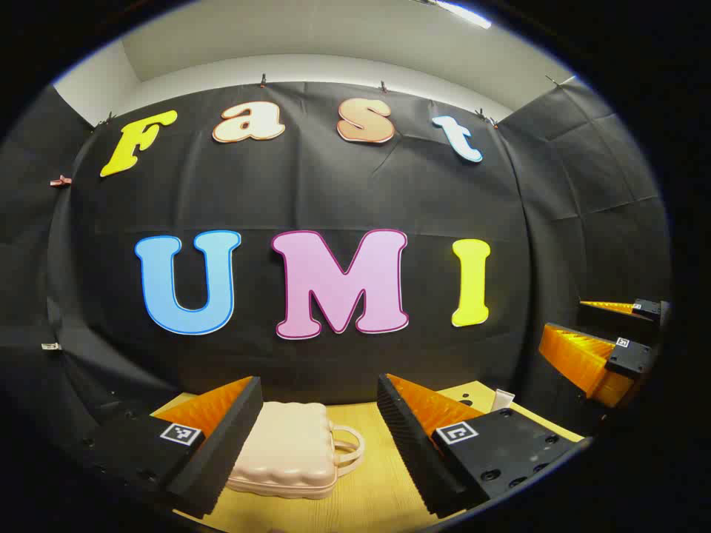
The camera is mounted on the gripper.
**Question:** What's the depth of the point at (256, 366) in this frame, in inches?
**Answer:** 22.8 in

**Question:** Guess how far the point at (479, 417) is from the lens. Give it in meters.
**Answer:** 0.066 m

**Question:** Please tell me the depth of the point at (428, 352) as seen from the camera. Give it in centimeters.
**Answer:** 67.6 cm

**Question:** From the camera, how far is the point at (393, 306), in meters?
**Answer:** 0.635 m

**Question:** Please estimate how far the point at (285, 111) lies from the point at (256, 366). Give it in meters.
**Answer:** 0.918 m

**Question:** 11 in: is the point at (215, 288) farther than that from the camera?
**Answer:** yes

